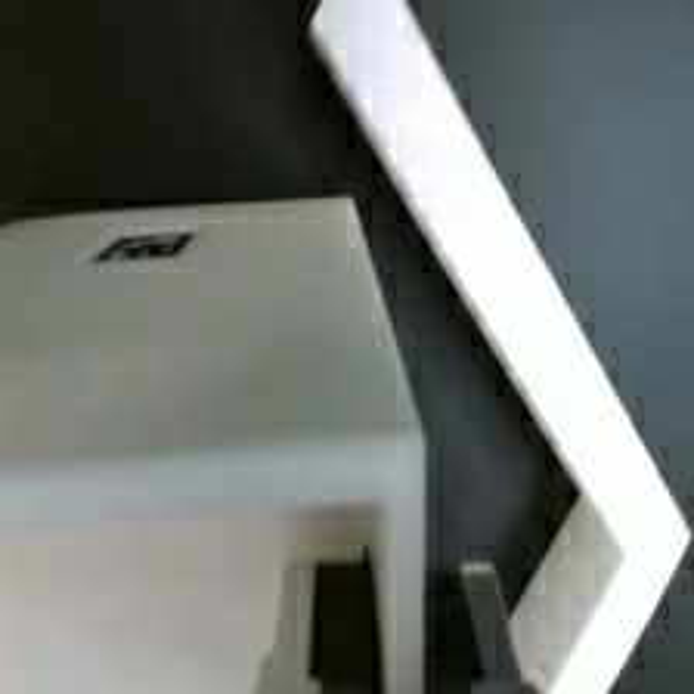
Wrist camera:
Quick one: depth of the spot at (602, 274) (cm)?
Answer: 19cm
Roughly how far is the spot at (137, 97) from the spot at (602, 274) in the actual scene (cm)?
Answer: 17cm
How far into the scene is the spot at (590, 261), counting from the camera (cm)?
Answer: 19cm
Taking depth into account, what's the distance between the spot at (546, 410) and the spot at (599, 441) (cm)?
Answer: 2cm
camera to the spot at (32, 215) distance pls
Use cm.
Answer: 16cm
